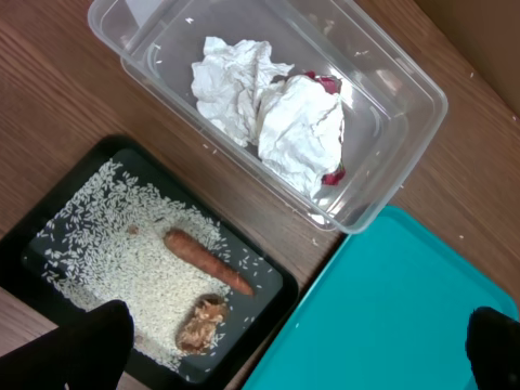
Prompt: I want to touch the bare teal tray at (373, 334). How should I move, in my own frame?
Response: 9.5 centimeters to the right, then 29.9 centimeters down, then 26.9 centimeters forward

Prompt: lateral offset of the black tray at (16, 260) from the gripper fingers?
Response: 29.7 centimeters to the left

Prompt: how far forward along the gripper's axis is the black tray at (16, 260) relative to the finger tips
Response: 22.5 centimeters

